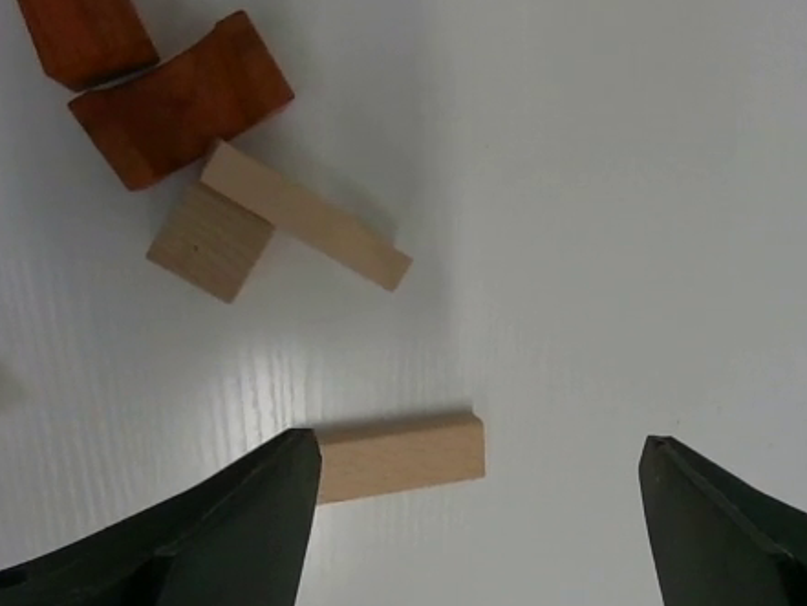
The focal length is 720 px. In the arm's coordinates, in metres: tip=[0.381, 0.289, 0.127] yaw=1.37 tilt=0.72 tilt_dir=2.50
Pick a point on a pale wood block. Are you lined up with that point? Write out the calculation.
Pale wood block: at (401, 456)
Going straight down, the gripper lands at: (349, 339)
Error right in the picture ≈ 0.017 m
Error up in the picture ≈ -0.047 m
Picture right, in the arm's axes = (cos(yaw), sin(yaw)) = (cos(1.37), sin(1.37)) = (0.199, 0.980)
Picture up, in the arm's axes = (-sin(yaw), cos(yaw)) = (-0.980, 0.199)
Move = error right × picture right + error up × picture up = 0.017 × (0.199, 0.980) + (-0.047) × (-0.980, 0.199) = (0.049, 0.007) m
New position = tip + move = (0.381, 0.289) + (0.049, 0.007) = (0.430, 0.296) m
Distance to move = √(0.049² + 0.007²) = 0.049 m
Lined up (within 0.02 m)? 0.049 ≥ 0.02, so no
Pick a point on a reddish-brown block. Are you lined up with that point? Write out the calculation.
Reddish-brown block: at (88, 32)
Going straight down, the gripper lands at: (349, 339)
Error right in the picture ≈ -0.074 m
Error up in the picture ≈ 0.100 m
Picture right, in the arm's axes = (cos(yaw), sin(yaw)) = (cos(1.37), sin(1.37)) = (0.199, 0.980)
Picture up, in the arm's axes = (-sin(yaw), cos(yaw)) = (-0.980, 0.199)
Move = error right × picture right + error up × picture up = -0.074 × (0.199, 0.980) + 0.100 × (-0.980, 0.199) = (-0.113, -0.053) m
New position = tip + move = (0.381, 0.289) + (-0.113, -0.053) = (0.268, 0.236) m
Distance to move = √((-0.113)² + (-0.053)²) = 0.125 m
Lined up (within 0.02 m)? 0.125 ≥ 0.02, so no
